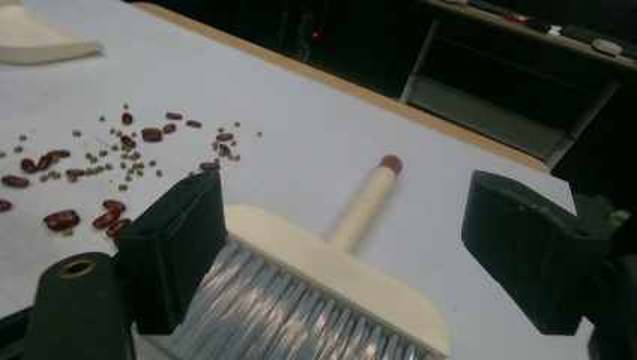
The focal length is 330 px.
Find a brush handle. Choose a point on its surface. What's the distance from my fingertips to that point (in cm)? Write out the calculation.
Where the fingertips would meet: at (343, 198), depth ≈ 11.2 cm
Brush handle: at (350, 228), depth ≈ 25.4 cm
Ahead = object depth - fingertip depth = 25.4 - 11.2 = 14.2 cm
Right of the fingertips ≈ 1.7 cm
Down from the fingertips ≈ 3.2 cm
Total distance = √(ahead² + right² + down²) = √(14.2² + 1.7² + 3.2²) = 14.7 cm
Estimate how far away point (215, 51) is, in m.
0.485
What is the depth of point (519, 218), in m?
0.076
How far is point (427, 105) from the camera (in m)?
1.720
